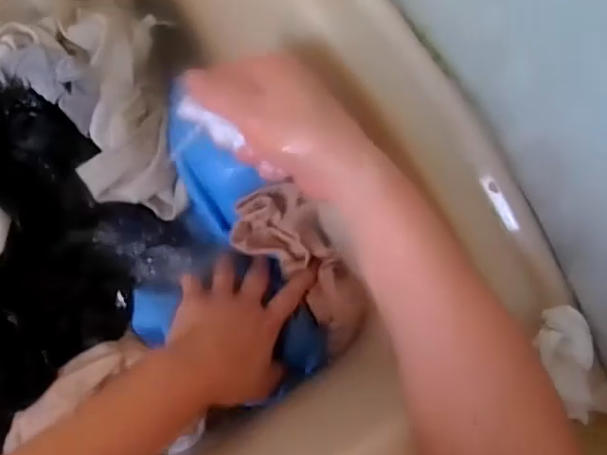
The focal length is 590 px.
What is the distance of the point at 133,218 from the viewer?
1.502 ft

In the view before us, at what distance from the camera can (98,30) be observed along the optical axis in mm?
414

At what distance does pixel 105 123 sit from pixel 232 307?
170 mm

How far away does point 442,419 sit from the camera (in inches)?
10.67

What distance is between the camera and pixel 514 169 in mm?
336

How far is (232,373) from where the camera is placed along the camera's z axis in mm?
382

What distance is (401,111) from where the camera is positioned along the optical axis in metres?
0.347

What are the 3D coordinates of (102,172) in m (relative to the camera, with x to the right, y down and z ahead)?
(-0.150, -0.045, 0.427)

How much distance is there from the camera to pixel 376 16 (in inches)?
13.77

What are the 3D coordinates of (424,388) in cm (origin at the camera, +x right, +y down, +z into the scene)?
(6.3, 7.8, 28.3)

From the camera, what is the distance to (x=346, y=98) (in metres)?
0.351

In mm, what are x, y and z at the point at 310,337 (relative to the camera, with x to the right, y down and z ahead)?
(7, 88, 464)

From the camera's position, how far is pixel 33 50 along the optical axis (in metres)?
0.402
